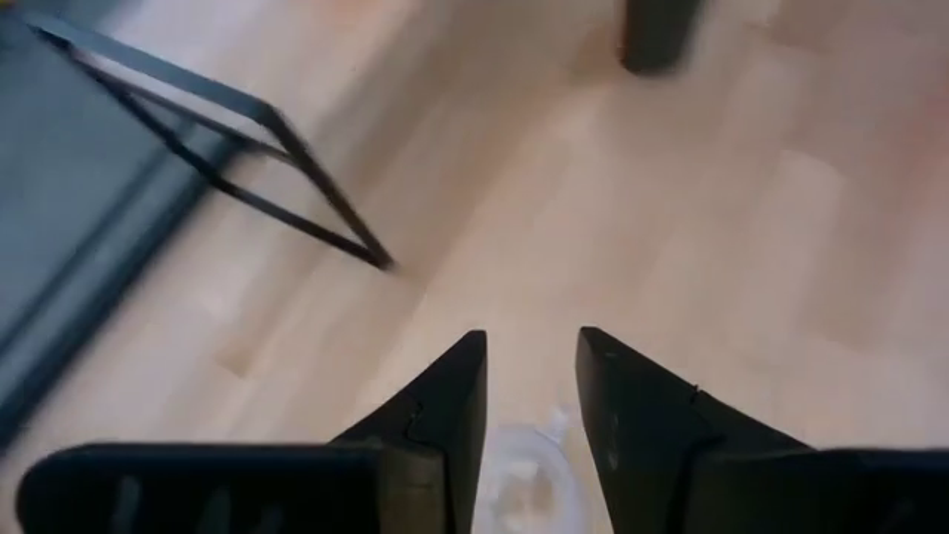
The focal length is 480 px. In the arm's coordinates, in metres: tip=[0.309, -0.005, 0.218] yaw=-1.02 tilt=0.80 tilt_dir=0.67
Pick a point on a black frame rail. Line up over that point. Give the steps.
Black frame rail: pixel (80, 43)
Spot straight below the gripper: (539, 451)
Offset right in the image ≈ -0.250 m
Offset up in the image ≈ 0.208 m
Image right, in the arm's axes = (cos(yaw), sin(yaw)) = (cos(-1.02), sin(-1.02)) = (0.523, -0.852)
Image up, in the arm's axes = (-sin(yaw), cos(yaw)) = (0.852, 0.523)
Move = offset right * image right + offset up * image up = -0.250 * (0.523, -0.852) + 0.208 * (0.852, 0.523) = (0.046, 0.322) m
New position = tip + move = (0.309, -0.005) + (0.046, 0.322) = (0.355, 0.317) m
Distance to move = sqrt(0.046^2 + 0.322^2) = 0.325 m
Lined up before the move (within 0.02 m)? 0.325 >= 0.02, so no
